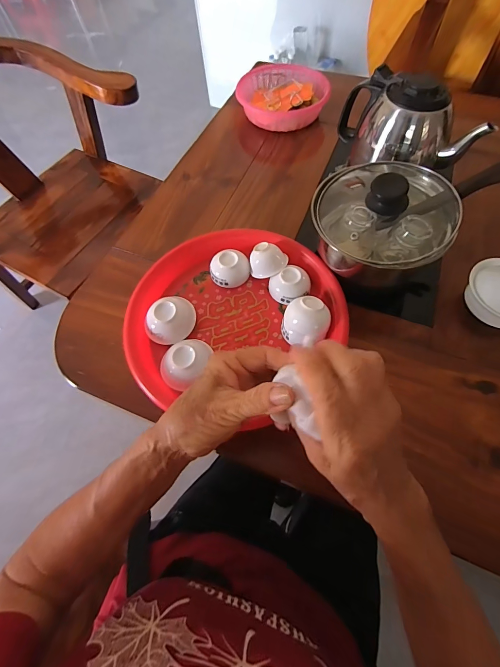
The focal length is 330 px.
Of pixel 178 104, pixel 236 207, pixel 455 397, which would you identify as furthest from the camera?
pixel 178 104

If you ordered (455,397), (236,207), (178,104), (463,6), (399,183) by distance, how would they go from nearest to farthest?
(399,183) → (455,397) → (236,207) → (463,6) → (178,104)

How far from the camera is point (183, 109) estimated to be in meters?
1.773

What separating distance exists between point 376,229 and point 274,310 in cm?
15.7

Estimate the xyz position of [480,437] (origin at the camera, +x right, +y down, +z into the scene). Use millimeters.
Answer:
(236, 101, 349)

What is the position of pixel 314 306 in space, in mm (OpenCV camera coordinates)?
(74, -34, 370)

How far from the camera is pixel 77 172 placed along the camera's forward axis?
1.051m

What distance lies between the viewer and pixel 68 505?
1.010 feet

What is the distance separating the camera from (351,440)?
22.1 centimetres

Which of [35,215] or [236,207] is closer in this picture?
[236,207]

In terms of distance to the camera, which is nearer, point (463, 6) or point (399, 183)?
point (399, 183)

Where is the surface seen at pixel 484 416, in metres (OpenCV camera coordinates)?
(0.248, 0.083, 0.358)

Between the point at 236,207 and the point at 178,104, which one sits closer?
the point at 236,207

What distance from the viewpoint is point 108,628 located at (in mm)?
291

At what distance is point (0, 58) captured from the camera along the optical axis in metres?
0.803

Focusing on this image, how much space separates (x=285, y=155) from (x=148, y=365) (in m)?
0.424

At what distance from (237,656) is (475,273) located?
0.425 metres

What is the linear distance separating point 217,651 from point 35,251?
978 millimetres

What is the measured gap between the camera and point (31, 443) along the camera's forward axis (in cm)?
109.6

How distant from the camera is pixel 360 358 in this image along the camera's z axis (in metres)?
0.225

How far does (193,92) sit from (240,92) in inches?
59.08

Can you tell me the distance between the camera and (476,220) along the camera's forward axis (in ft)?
1.525

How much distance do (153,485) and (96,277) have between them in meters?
0.282
